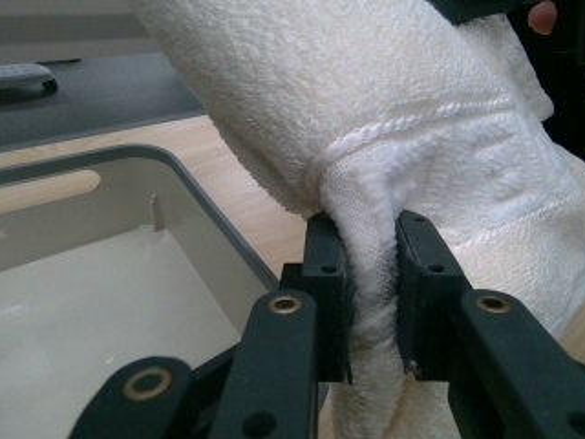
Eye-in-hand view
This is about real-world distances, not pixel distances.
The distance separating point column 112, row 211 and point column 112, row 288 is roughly 0.070 m.
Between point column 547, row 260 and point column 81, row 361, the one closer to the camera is point column 547, row 260.
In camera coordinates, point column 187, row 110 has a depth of 1.707 m.
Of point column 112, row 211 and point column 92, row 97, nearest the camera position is point column 112, row 211.
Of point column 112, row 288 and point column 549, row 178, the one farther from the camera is point column 112, row 288.
